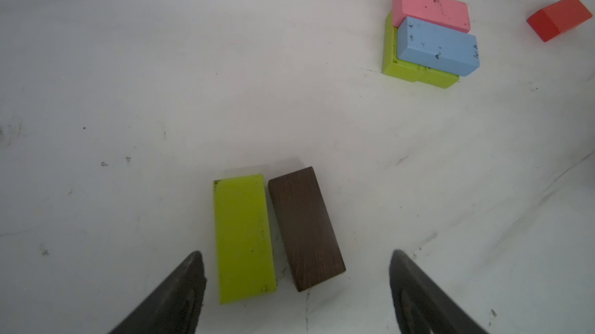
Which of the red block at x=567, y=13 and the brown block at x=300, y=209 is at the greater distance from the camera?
red block
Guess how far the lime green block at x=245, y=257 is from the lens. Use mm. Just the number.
126
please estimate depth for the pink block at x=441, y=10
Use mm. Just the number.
189
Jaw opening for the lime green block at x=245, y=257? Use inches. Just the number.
1.1
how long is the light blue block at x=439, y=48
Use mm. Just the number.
64
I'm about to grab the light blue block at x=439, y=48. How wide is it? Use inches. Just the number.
1.3
